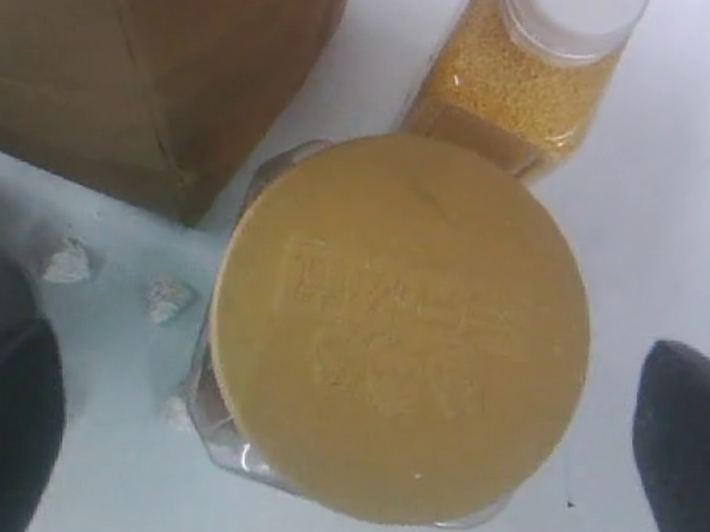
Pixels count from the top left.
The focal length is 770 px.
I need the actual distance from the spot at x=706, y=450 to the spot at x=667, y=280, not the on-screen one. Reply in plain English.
That's roughly 28.1 centimeters.
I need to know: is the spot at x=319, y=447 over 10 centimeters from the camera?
Yes
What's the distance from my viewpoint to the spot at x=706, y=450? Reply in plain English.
The depth is 10.4 centimeters.
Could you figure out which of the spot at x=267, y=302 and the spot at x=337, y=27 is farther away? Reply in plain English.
The spot at x=337, y=27 sits farther back.
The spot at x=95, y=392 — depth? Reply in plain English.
About 32.7 centimeters.
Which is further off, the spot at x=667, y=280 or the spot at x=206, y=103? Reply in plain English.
It would be the spot at x=667, y=280.
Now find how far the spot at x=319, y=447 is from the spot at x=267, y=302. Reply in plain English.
Somewhere around 3.5 centimeters.
